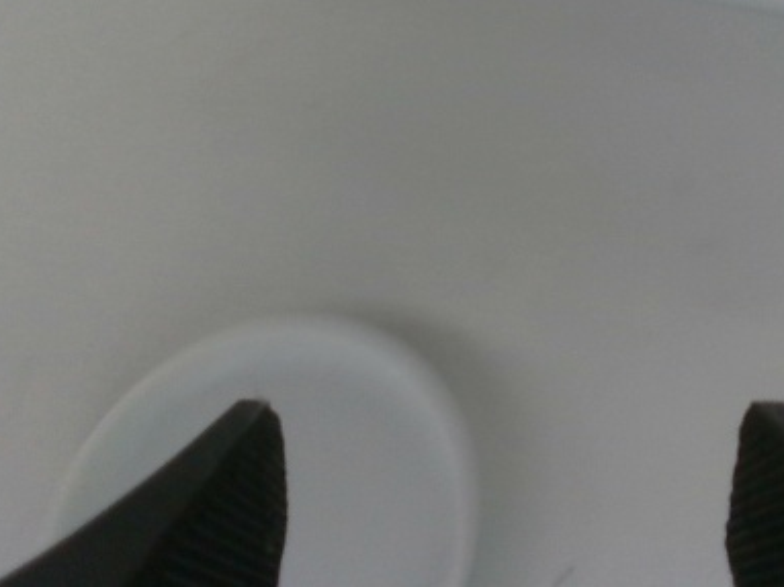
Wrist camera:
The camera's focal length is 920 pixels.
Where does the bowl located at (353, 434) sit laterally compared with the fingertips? Roughly 56 millimeters left for the bowl located at (353, 434).
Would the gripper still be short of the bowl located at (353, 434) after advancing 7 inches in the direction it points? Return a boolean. True
